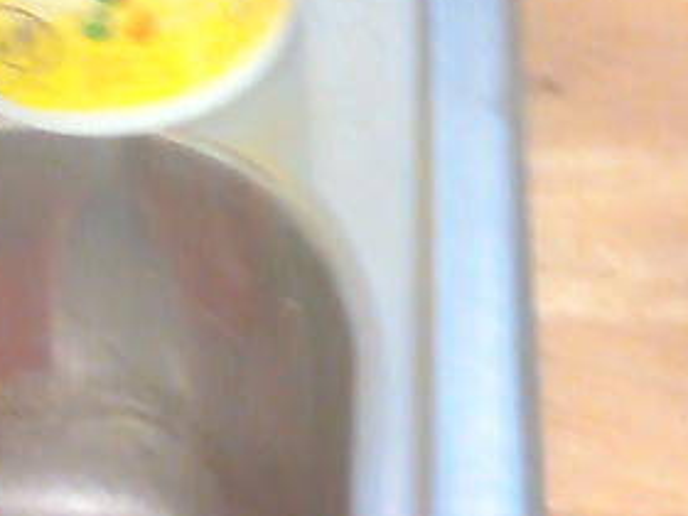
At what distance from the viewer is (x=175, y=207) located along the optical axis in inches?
15.41

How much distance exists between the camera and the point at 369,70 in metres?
0.39

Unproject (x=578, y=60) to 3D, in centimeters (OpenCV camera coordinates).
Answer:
(6.4, -5.4, 40.8)

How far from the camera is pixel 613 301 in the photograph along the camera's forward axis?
0.37 meters

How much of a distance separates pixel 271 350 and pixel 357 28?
90 mm

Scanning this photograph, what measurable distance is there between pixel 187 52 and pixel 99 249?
7.7cm

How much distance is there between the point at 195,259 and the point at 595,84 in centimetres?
11.8

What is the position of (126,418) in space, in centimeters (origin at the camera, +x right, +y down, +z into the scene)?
(-6.9, 5.1, 47.7)

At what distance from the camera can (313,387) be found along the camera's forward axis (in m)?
0.39

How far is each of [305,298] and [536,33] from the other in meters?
0.10

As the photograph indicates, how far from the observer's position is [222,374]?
0.43 metres

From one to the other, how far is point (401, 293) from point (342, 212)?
0.03 m

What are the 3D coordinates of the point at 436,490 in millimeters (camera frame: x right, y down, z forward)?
(20, 50, 329)

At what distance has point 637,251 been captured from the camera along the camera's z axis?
376 millimetres

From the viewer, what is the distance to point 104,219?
40.2 centimetres

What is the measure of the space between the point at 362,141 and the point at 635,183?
0.233 feet

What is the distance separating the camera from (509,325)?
13.80 inches

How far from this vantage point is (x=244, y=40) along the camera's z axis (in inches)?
14.62
